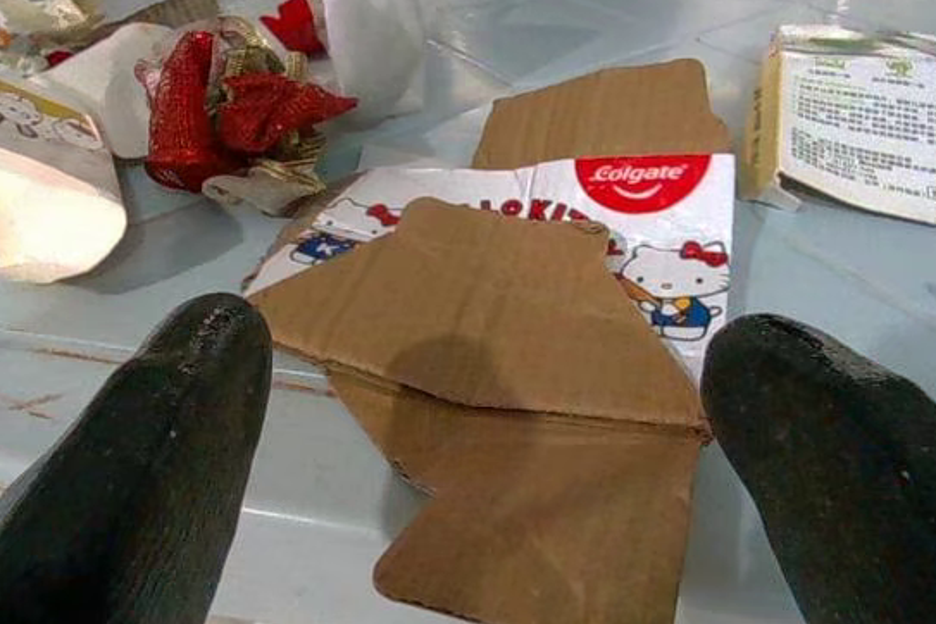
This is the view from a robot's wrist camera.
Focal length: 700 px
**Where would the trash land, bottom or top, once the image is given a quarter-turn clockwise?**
top

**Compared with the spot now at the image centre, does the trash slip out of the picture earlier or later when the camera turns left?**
later

